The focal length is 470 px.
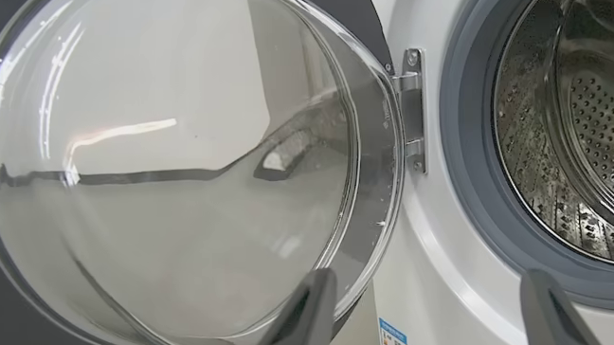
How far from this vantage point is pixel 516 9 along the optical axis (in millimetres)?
466

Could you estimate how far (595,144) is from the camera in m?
0.72

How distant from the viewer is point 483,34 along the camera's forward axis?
461 millimetres

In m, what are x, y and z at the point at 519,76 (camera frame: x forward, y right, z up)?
(0.717, 0.333, 0.157)

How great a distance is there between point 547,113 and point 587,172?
0.13 metres

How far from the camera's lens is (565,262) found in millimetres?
448

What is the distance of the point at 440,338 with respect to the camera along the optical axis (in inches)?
23.14

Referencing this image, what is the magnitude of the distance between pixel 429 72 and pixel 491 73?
0.07 meters

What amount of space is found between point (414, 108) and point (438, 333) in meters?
0.30

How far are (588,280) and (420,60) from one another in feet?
0.97

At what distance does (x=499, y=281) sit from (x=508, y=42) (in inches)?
10.55

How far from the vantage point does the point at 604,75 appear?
682mm

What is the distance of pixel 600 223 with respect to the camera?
695 mm

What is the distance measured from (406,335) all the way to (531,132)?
0.40 m

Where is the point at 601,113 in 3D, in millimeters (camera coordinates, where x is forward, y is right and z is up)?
(701, 475, 104)

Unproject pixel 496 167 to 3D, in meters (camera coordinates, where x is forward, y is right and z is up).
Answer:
(0.544, 0.227, 0.010)

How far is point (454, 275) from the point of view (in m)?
0.55

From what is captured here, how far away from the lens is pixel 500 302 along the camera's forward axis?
0.50m
